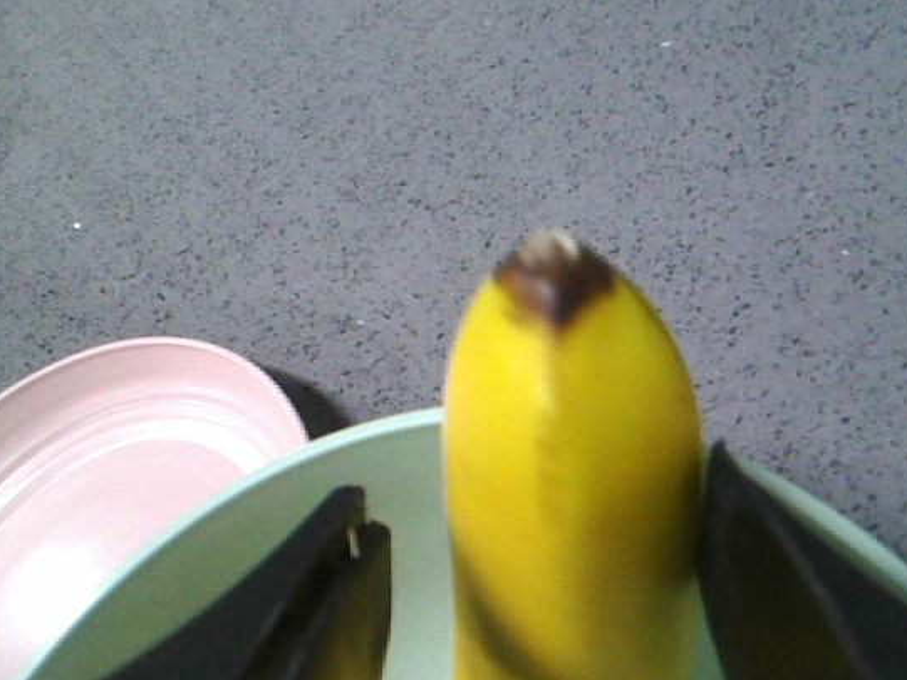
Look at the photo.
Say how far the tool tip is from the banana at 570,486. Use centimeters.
1.4
